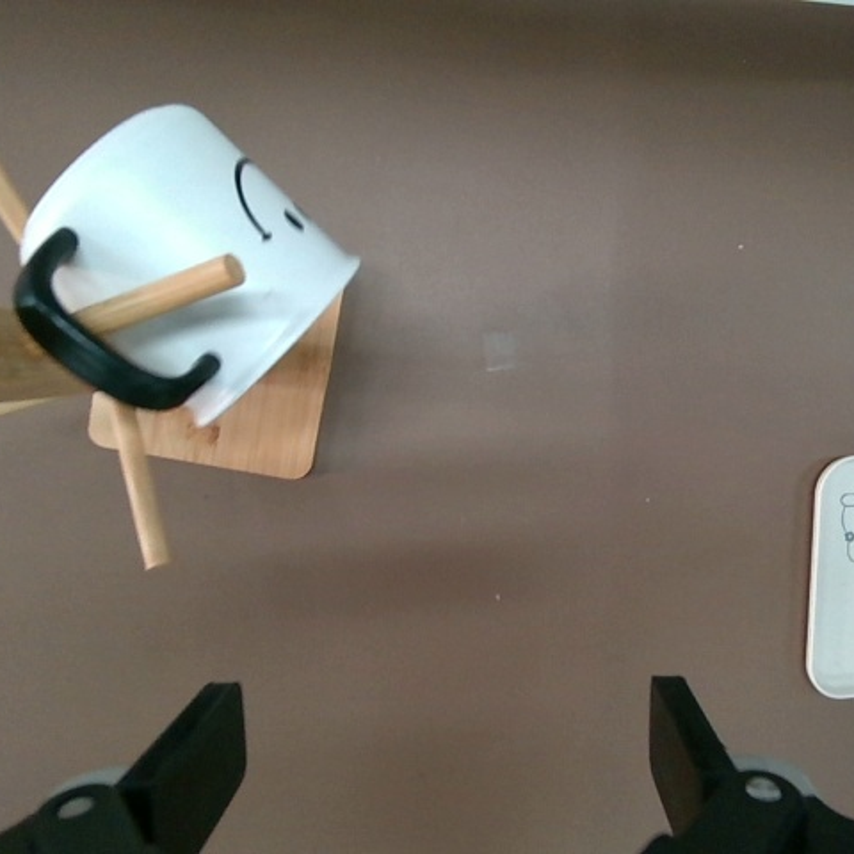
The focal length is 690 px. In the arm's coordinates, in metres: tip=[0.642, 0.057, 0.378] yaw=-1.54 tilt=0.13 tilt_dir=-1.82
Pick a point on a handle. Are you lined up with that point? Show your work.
Handle: pixel (80, 351)
Where the gripper would land: (419, 454)
Error right in the image ≈ -0.102 m
Error up in the image ≈ 0.083 m
Image right, in the arm's axes = (cos(yaw), sin(yaw)) = (cos(-1.54), sin(-1.54)) = (0.031, -1.000)
Image up, in the arm's axes = (-sin(yaw), cos(yaw)) = (1.000, 0.031)
Move = error right · image right + error up · image up = -0.102 · (0.031, -1.000) + 0.083 · (1.000, 0.031) = (0.080, 0.105) m
Target = tip + move = (0.642, 0.057) + (0.080, 0.105) = (0.722, 0.162) m
Distance to move = √(0.080² + 0.105²) = 0.132 m
Lined up (within 0.02 m)? 0.132 ≥ 0.02, so no
